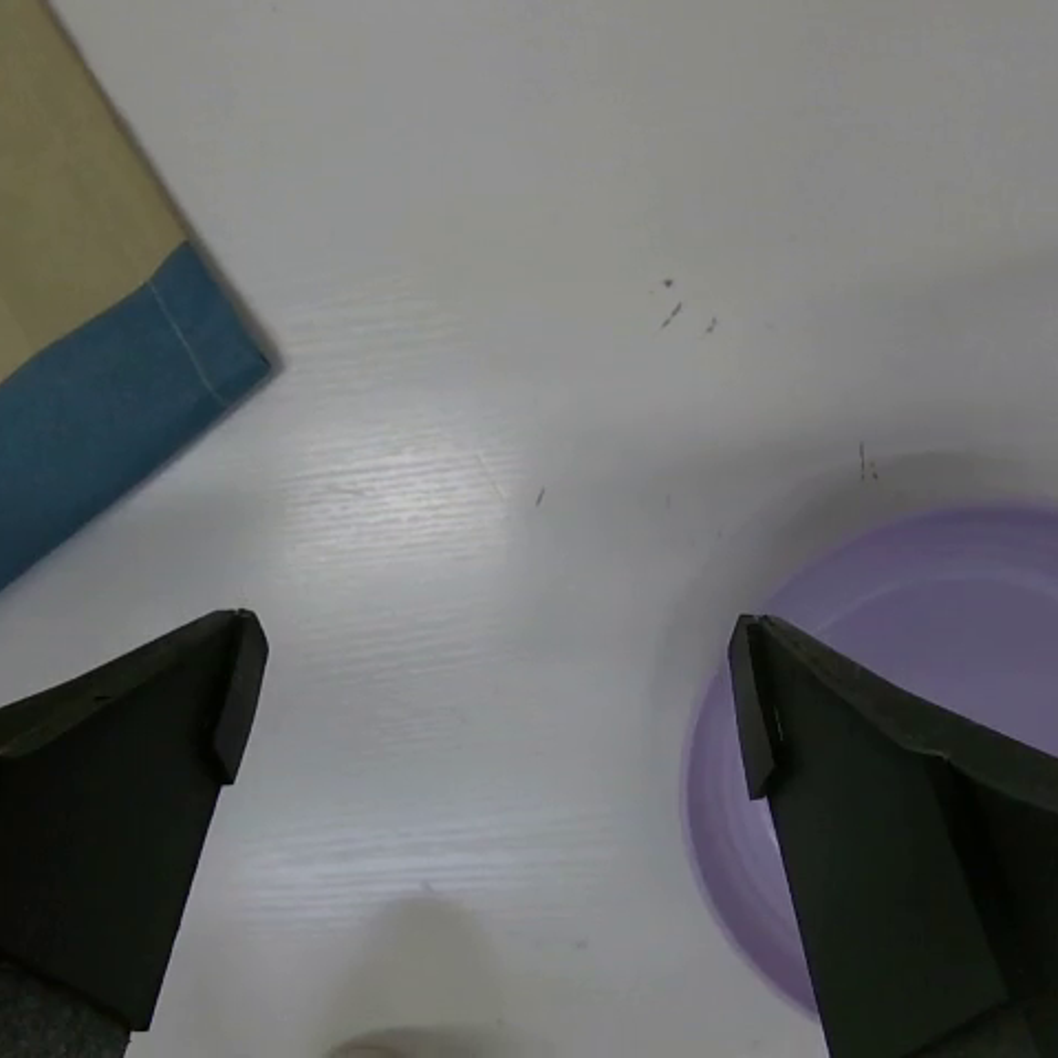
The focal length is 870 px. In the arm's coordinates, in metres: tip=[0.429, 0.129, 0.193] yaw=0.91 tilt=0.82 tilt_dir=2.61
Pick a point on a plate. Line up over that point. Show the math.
Plate: at (1043, 622)
Spot straight below the gripper: (576, 545)
Gap right in the image: about 0.166 m
Gap up in the image: about -0.026 m
Image right, in the arm's axes = (cos(yaw), sin(yaw)) = (cos(0.91), sin(0.91)) = (0.614, 0.790)
Image up, in the arm's axes = (-sin(yaw), cos(yaw)) = (-0.790, 0.614)
Move = gap right * image right + gap up * image up = 0.166 * (0.614, 0.790) + (-0.026) * (-0.790, 0.614) = (0.122, 0.115) m
New position = tip + move = (0.429, 0.129) + (0.122, 0.115) = (0.551, 0.244) m
Length of the move = sqrt(0.122^2 + 0.115^2) = 0.168 m
Lined up before moving (within 0.02 m)? 0.168 >= 0.02, so no
